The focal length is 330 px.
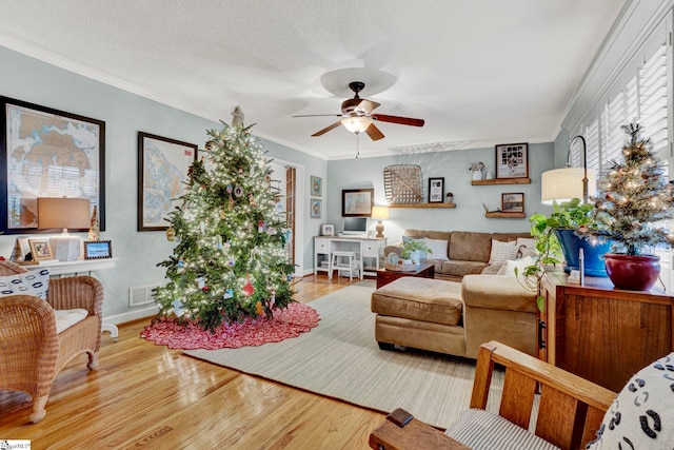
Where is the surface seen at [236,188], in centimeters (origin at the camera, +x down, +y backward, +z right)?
(-35, -316, -96)

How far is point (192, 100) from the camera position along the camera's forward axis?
385 cm

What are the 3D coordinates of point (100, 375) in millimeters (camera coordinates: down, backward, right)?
(1074, -2350, -1686)

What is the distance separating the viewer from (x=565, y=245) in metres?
1.64

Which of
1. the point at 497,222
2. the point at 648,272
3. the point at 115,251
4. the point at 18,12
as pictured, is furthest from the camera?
the point at 497,222

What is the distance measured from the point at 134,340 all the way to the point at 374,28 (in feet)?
10.9

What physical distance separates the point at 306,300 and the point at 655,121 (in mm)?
3797

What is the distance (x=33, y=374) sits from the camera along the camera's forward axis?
188 centimetres

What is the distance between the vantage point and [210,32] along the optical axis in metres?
2.43

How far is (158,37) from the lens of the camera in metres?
2.51

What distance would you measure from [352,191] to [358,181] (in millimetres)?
235

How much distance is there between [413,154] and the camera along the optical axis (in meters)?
6.29

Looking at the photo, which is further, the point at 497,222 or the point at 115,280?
the point at 497,222

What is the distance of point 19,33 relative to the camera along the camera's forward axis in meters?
2.51

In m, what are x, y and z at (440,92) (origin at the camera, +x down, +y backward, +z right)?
(-1.41, -3.49, 1.10)

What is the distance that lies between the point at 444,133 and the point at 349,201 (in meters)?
2.47

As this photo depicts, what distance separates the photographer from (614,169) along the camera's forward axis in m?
1.29

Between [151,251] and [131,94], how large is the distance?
168cm

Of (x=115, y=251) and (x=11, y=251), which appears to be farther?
(x=115, y=251)

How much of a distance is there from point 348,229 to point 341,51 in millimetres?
4397

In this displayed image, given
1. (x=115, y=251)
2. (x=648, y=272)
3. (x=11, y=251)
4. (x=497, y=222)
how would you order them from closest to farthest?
(x=648, y=272) → (x=11, y=251) → (x=115, y=251) → (x=497, y=222)

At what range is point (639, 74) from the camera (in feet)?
7.09

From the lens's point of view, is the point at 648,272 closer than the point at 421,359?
Yes
